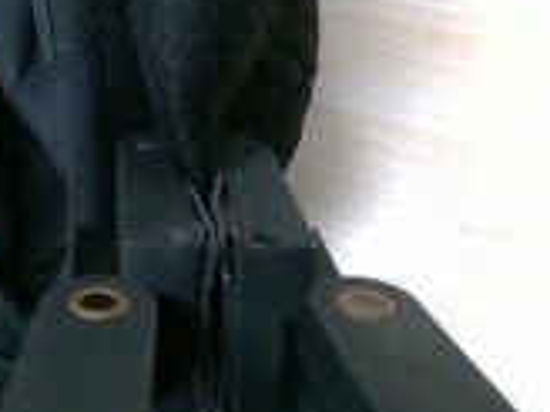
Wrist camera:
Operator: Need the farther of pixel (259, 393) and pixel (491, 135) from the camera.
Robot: Pixel (491, 135).
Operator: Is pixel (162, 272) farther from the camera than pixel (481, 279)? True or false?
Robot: False.
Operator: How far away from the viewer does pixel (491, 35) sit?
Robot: 19.0 centimetres.
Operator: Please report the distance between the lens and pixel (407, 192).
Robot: 20.5 centimetres.
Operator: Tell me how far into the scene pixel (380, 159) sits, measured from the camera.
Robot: 20.4 centimetres.
